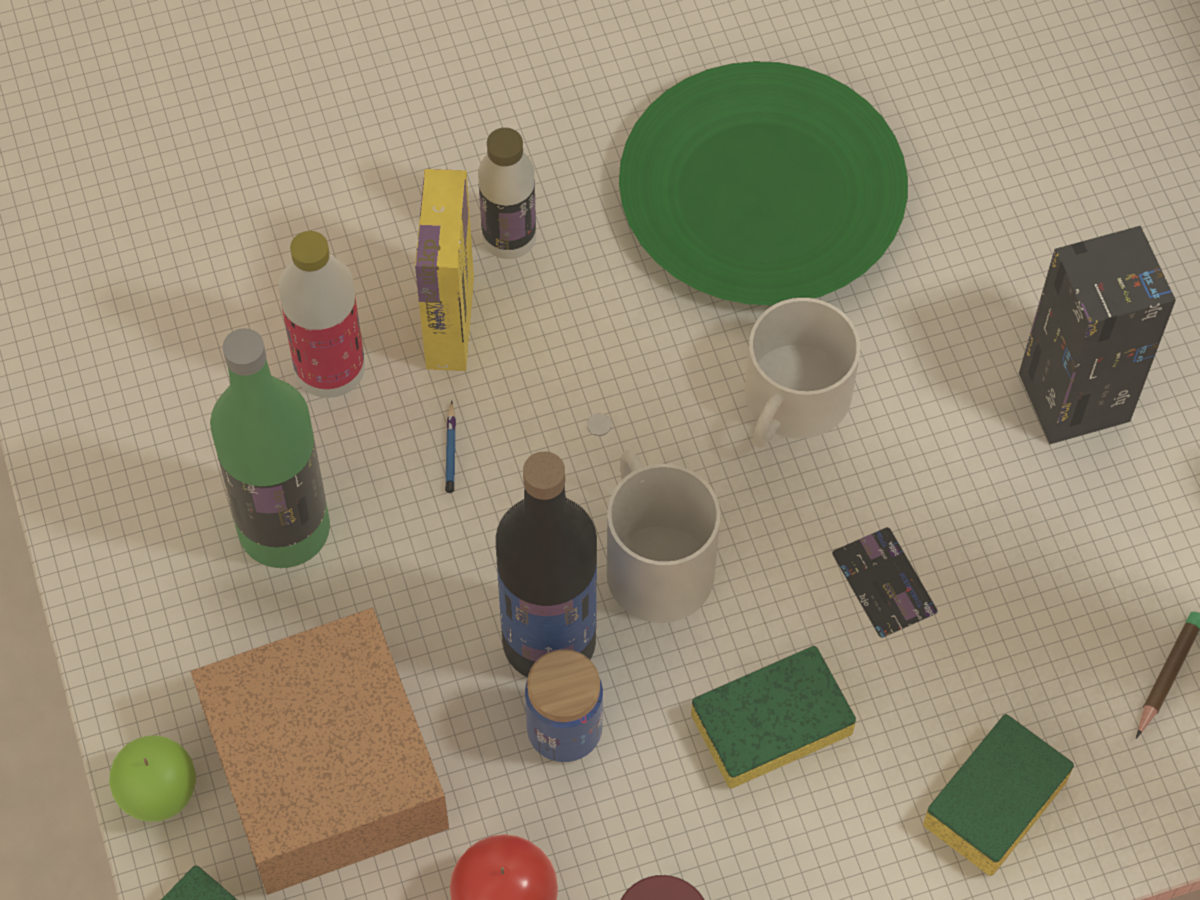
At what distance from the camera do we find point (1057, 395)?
2.244 metres

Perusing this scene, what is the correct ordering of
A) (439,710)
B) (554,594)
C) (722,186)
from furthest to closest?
(722,186), (439,710), (554,594)

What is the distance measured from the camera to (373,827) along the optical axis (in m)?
2.078

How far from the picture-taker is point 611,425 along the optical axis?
2.305 metres

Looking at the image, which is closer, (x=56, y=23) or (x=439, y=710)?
(x=439, y=710)

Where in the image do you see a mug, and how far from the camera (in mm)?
[800, 369], 2328 mm

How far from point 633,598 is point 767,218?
15.59 inches

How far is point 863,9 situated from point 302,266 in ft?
2.101

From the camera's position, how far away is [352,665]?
83.60 inches

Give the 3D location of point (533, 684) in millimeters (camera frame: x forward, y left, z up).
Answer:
(2094, 51, -178)

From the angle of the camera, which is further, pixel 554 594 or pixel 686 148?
pixel 686 148

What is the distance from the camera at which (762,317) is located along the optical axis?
2.266 m

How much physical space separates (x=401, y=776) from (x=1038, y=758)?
19.40 inches

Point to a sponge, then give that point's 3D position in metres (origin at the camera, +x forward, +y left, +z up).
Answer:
[998,794], at (2.118, -0.307, -0.265)

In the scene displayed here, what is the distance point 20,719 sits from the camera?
9.778ft

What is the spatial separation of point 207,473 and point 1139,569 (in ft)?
2.533

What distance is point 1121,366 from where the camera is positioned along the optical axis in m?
2.207

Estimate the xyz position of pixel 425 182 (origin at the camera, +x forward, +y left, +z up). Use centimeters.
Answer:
(221.6, 14.1, 21.5)

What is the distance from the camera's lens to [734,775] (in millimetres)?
2133
